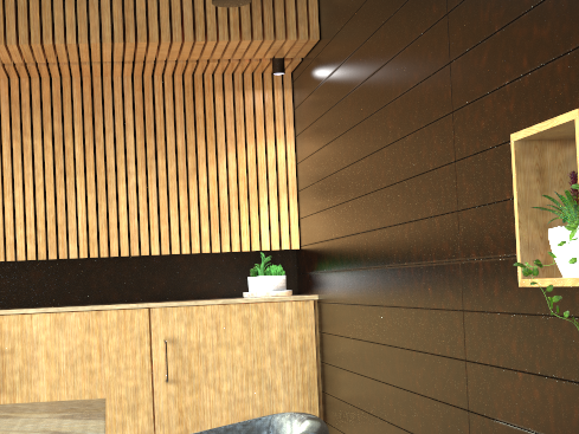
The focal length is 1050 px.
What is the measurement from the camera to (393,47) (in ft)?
18.4

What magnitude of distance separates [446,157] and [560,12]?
50.7 inches

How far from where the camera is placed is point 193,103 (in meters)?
8.56

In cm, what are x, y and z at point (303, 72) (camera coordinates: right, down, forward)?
(10, -110, 803)

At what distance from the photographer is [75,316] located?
24.6 ft

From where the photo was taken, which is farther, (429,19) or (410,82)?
(410,82)

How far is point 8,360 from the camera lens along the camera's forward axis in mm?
7380

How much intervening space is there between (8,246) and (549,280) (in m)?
5.68

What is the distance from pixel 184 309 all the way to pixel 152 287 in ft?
2.78

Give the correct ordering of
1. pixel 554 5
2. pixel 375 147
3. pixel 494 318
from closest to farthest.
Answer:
pixel 554 5, pixel 494 318, pixel 375 147

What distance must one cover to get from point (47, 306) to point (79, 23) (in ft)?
7.45

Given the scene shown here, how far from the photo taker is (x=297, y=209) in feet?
27.8

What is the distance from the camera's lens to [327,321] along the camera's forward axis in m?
7.50

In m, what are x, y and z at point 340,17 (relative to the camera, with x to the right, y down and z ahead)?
(0.32, -1.28, 6.78)

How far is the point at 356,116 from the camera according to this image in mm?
6435

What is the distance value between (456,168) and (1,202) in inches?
176

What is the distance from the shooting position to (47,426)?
3489mm

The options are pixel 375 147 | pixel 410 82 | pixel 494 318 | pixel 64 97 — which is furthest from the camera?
pixel 64 97

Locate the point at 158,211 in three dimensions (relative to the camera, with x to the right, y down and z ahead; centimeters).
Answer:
(-106, -5, 844)

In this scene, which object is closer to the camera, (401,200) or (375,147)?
(401,200)

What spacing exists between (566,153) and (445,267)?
1513 millimetres

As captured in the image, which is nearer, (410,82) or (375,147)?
(410,82)

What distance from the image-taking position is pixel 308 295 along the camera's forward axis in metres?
8.13
